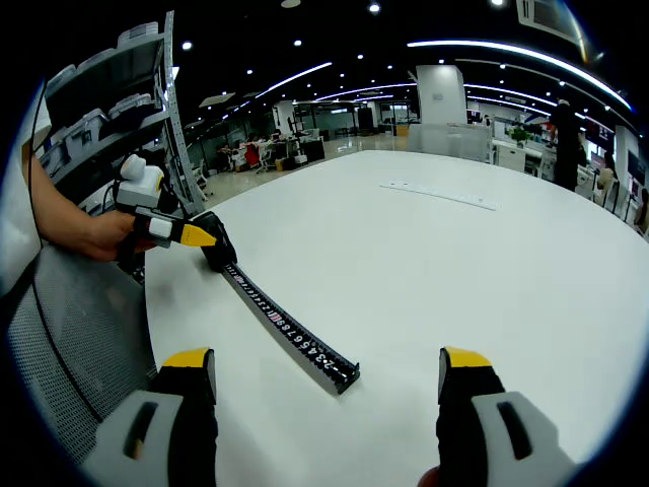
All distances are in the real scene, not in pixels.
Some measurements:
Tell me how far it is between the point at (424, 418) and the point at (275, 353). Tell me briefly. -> I'd say 0.14 metres.
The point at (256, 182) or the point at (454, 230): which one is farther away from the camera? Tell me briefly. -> The point at (256, 182), by depth.
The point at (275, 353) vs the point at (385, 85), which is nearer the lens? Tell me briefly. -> It's the point at (275, 353).
